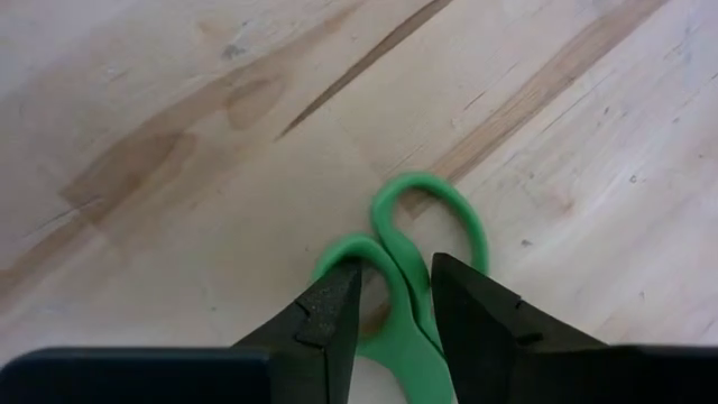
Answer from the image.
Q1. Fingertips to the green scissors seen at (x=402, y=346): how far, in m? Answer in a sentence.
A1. The Euclidean distance from the gripper fingertips to the green scissors seen at (x=402, y=346) is 0.027 meters.

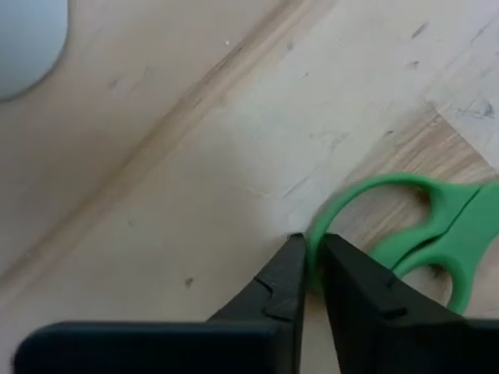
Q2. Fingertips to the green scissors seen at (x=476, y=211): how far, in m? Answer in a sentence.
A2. The Euclidean distance from the gripper fingertips to the green scissors seen at (x=476, y=211) is 0.054 meters.

